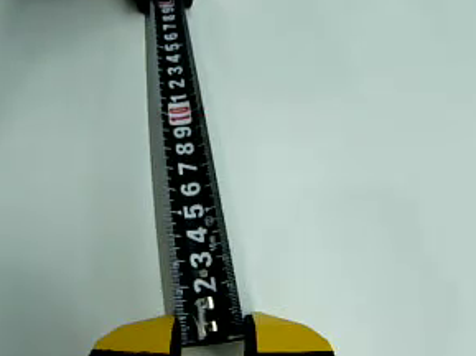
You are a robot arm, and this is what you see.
Query: What does the tape measure measure across?
Result: 2.8 centimeters.
